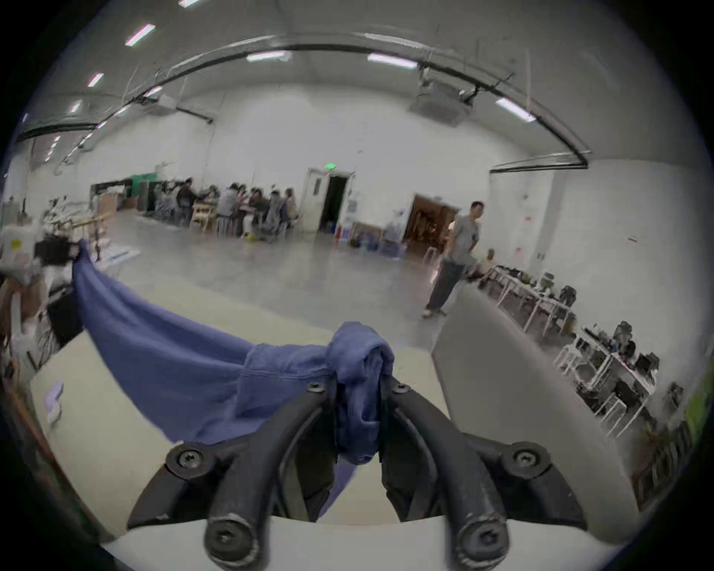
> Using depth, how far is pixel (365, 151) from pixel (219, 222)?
4.69 m.
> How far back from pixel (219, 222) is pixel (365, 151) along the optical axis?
1.61 m.
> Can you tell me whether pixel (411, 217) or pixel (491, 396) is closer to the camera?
Pixel (491, 396).
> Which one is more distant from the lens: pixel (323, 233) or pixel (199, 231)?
Pixel (323, 233).
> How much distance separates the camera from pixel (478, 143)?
5.22 m.
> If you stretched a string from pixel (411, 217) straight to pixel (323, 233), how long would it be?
3.11 m.
